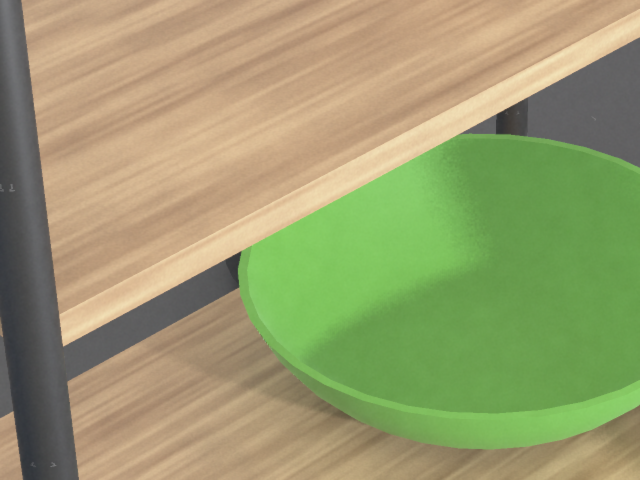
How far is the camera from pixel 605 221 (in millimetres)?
788

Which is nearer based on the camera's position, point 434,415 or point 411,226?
point 434,415

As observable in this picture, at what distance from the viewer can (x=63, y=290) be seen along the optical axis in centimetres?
48.1

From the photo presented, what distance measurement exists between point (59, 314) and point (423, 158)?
0.342m

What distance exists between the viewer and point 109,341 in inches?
43.76

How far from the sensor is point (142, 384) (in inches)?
30.00

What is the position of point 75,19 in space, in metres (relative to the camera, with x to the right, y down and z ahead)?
(-0.061, -0.055, 0.576)

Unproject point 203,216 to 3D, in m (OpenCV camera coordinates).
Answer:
(-0.025, -0.005, 0.502)

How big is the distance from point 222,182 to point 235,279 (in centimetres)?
63.0

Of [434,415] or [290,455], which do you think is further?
[290,455]

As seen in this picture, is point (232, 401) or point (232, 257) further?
point (232, 257)

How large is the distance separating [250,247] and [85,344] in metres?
0.373

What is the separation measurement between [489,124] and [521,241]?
46.9cm

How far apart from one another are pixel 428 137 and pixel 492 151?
0.270 m

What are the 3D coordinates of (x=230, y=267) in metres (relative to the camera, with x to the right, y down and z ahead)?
(-0.045, 0.014, 1.145)

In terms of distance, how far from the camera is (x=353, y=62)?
554 millimetres

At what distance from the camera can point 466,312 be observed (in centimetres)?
78.2

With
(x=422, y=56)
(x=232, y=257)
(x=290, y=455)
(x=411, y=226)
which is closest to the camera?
(x=422, y=56)

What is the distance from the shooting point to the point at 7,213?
0.447 m

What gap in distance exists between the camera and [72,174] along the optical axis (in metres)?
0.517

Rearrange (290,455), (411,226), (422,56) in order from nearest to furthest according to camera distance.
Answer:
1. (422,56)
2. (290,455)
3. (411,226)

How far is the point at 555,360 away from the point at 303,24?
0.226m

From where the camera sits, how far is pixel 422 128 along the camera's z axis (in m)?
0.531
